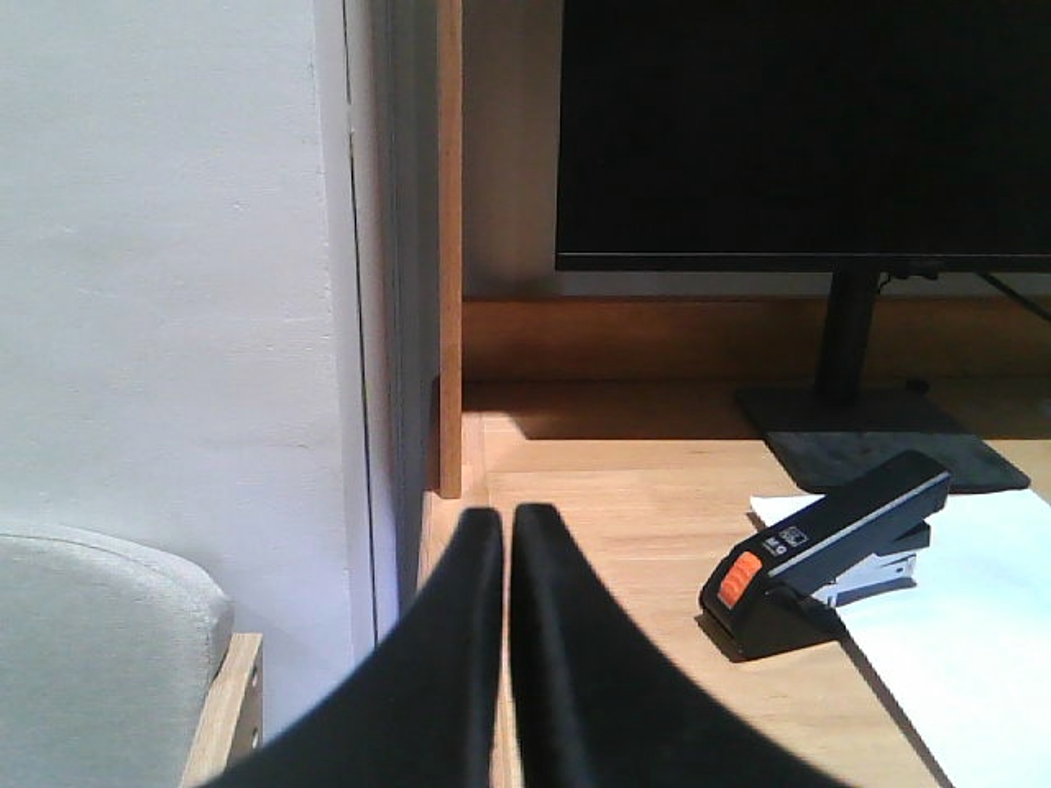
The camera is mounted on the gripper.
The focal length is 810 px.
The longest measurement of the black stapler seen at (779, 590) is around 14.1 cm.
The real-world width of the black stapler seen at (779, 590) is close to 6.1 cm.
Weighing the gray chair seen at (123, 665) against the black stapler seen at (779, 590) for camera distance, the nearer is the black stapler.
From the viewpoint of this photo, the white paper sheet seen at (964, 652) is 43.0 cm away.
